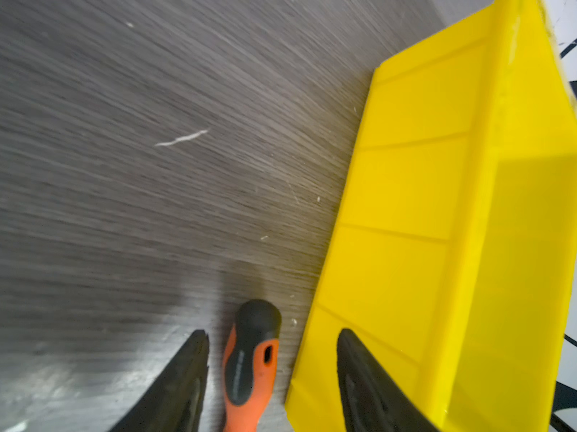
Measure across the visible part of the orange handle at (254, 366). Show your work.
Real size ≈ 2.4 cm
Edges: (223, 363), (276, 369)
Size in the image = √((276 - 223)² + (369 - 363)²) = 53 px
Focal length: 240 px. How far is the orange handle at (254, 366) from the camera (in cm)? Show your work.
Distance from the camera = focal length · real size / size in the image = 240 · 2.4 / 53 = 10.9 cm
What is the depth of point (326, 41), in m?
0.145
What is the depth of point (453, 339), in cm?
9.5
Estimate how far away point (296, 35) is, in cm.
13.4
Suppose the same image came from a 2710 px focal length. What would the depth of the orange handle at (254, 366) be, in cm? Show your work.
Distance from the camera = focal length · real size / size in the image = 2710 · 2.4 / 53 = 122.7 cm
